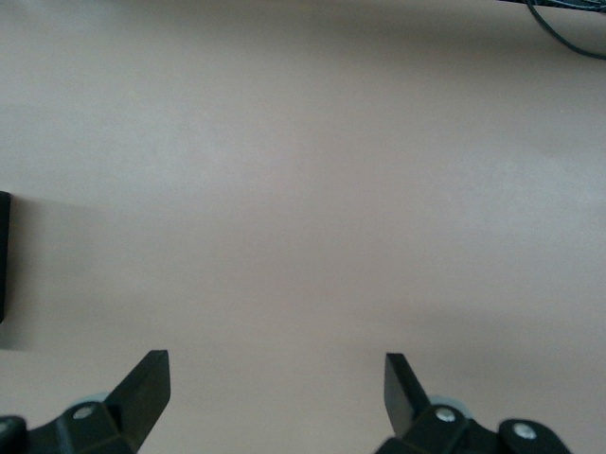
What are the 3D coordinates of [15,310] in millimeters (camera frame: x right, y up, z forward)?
(-485, -138, 608)

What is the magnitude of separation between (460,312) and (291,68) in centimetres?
46.9

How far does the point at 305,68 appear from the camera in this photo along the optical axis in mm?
573

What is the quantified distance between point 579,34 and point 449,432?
0.69 metres

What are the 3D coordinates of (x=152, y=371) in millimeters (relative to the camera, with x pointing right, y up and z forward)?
(-56, -52, 133)

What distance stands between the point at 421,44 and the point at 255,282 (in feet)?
1.49

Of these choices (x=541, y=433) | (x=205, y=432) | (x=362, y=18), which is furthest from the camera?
(x=205, y=432)

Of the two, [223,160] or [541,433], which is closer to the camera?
[541,433]

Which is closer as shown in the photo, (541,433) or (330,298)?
(541,433)

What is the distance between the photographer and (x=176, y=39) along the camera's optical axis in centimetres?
57.9

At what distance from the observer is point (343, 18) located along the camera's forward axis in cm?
56.7

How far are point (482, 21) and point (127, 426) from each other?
2.203 ft

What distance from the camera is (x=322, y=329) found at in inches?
23.13

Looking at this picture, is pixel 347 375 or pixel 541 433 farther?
pixel 347 375

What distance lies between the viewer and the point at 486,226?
571 mm

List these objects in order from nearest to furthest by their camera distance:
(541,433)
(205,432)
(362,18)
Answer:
1. (541,433)
2. (362,18)
3. (205,432)

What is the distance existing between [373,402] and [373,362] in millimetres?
66

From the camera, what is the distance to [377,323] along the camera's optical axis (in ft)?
1.91

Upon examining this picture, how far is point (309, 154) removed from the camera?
57.8cm

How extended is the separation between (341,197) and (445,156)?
174 millimetres

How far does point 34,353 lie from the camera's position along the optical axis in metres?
0.61

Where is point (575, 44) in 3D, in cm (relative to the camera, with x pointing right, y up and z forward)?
(41.1, 28.0, 55.4)

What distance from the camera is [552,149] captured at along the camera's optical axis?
0.56 m
